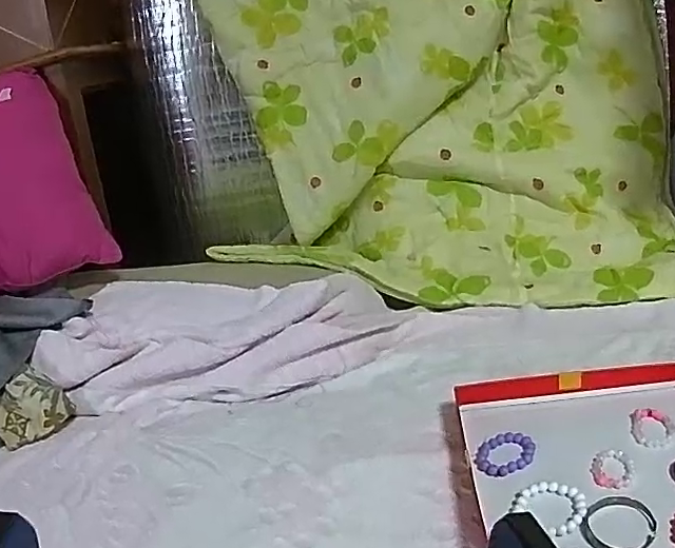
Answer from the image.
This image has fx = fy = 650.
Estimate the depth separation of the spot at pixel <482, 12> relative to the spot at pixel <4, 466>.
0.385 metres.

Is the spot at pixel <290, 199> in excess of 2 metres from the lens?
No.

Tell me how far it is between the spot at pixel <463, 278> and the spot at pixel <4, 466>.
0.678 metres.

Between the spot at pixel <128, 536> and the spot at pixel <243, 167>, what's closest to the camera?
The spot at pixel <128, 536>.

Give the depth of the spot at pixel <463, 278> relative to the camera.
0.951 metres.

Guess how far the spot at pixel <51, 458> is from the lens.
0.649 metres.

